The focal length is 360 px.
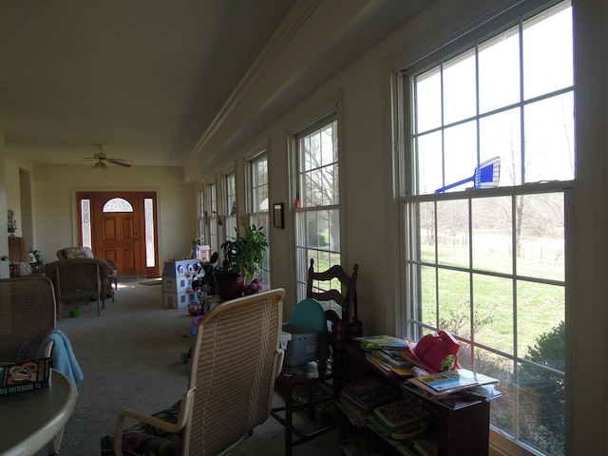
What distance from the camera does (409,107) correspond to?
6.78ft

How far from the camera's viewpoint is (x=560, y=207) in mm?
1344

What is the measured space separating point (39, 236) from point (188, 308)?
525cm

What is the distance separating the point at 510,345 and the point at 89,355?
13.0 ft

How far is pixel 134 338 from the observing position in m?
4.37

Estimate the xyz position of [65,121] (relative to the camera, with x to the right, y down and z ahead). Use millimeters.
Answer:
(-3258, -1457, 4965)

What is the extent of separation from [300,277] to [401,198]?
1738 millimetres

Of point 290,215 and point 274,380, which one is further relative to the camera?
point 290,215

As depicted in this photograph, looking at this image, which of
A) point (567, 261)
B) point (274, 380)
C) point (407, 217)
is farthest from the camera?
point (407, 217)

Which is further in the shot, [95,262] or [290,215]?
[95,262]

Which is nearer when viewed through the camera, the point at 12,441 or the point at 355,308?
the point at 12,441

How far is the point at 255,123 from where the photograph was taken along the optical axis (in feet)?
13.2

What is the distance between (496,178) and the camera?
5.17ft

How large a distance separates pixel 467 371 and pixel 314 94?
7.71 feet

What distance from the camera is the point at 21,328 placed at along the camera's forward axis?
222 cm

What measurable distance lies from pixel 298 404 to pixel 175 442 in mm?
1155

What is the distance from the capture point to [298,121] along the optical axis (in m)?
3.30

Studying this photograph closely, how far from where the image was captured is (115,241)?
920 centimetres

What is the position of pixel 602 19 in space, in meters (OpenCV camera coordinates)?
(0.94, -0.66, 1.15)

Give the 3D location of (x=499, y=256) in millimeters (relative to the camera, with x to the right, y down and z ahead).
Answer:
(846, 121, 1578)

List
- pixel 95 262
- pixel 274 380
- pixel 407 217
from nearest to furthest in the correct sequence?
1. pixel 274 380
2. pixel 407 217
3. pixel 95 262

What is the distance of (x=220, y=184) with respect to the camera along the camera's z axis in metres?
6.73

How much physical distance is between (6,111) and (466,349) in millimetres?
5604
